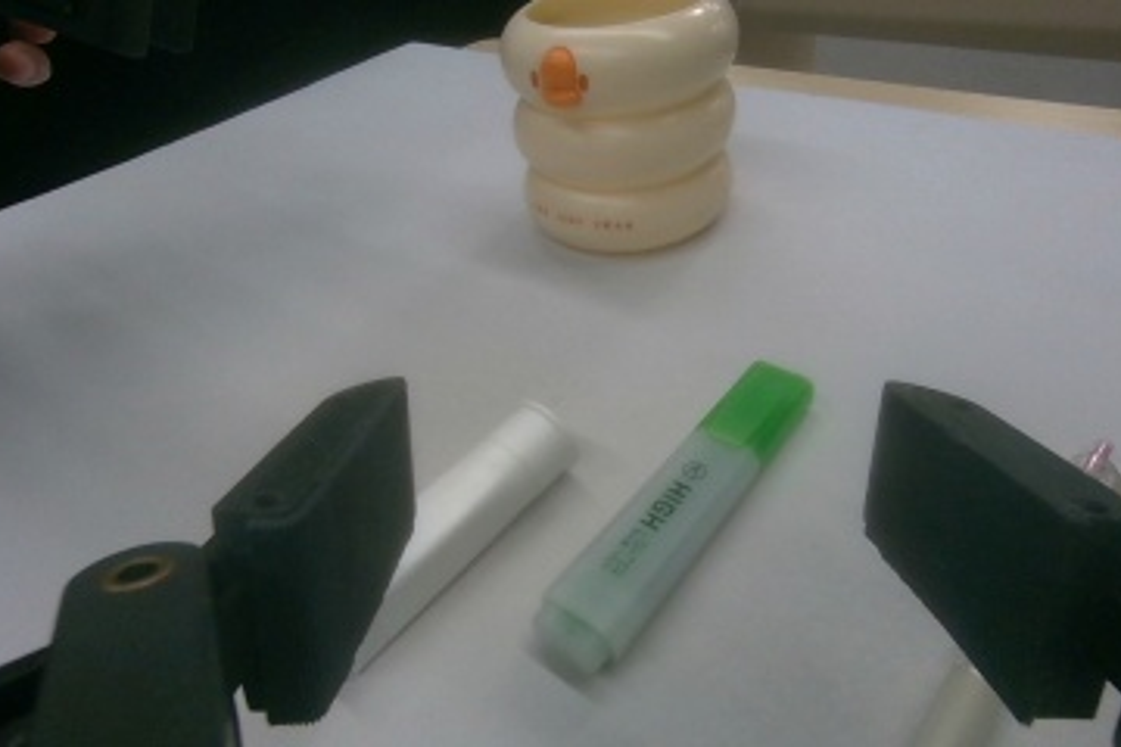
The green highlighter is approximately 2.3 cm in width.
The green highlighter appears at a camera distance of 19.1 cm.
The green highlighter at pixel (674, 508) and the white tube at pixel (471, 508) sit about 5.7 cm from each other.
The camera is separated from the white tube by 19.2 cm.
